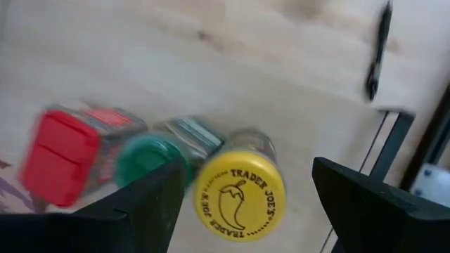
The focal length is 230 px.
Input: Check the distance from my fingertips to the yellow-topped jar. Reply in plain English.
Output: The yellow-topped jar is 2.1 cm away.
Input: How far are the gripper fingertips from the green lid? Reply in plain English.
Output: That's about 5.9 cm.
